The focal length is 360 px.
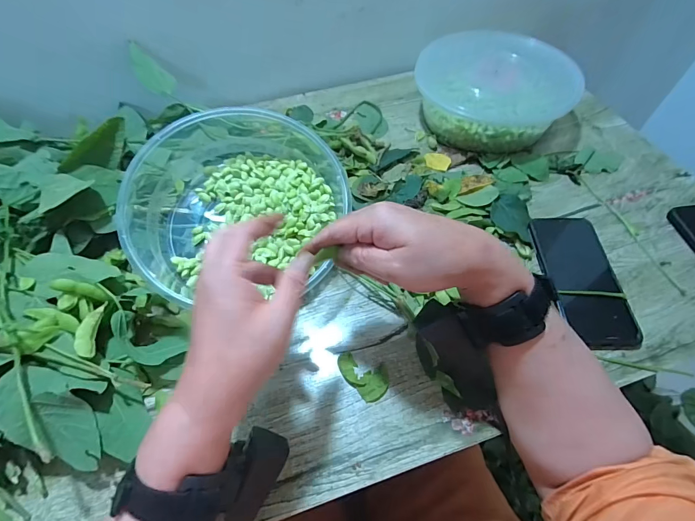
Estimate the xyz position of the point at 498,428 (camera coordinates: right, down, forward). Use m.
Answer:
(0.141, 0.157, 0.336)

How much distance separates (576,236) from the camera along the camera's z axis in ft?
1.459

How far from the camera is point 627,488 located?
246 millimetres

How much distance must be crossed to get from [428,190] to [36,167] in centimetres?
48.7

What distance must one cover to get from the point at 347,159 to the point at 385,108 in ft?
0.511

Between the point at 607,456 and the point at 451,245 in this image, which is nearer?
the point at 451,245

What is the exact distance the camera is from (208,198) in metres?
0.441

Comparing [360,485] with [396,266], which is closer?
[396,266]

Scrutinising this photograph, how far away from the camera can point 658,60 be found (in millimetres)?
869

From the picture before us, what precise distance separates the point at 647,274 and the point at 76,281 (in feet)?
2.051

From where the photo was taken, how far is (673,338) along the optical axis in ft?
1.247

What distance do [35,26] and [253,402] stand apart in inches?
29.24

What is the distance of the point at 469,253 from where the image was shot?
0.242 m

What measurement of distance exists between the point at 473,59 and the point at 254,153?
1.225 ft

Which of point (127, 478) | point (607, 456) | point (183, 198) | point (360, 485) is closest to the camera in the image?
point (127, 478)

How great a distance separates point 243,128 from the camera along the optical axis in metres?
0.531

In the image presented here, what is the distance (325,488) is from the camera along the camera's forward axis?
12.49 inches

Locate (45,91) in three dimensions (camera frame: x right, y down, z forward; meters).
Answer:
(-0.542, -0.303, 0.646)

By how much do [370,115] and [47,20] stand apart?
581mm

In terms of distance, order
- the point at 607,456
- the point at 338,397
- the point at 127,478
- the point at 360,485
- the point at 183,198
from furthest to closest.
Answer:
the point at 183,198 > the point at 338,397 > the point at 360,485 > the point at 607,456 > the point at 127,478

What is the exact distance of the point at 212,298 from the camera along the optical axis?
9.15 inches

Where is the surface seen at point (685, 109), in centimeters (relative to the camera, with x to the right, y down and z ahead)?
(104.5, -46.6, 111.2)
